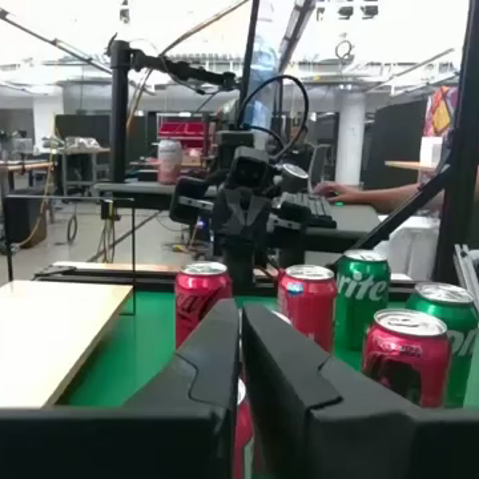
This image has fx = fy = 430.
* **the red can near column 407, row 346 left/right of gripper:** right
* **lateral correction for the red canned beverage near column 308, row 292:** right
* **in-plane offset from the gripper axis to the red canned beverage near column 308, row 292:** 103 mm to the right; 150 mm down
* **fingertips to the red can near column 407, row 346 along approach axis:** 182 mm
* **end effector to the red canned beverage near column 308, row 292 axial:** 317 mm
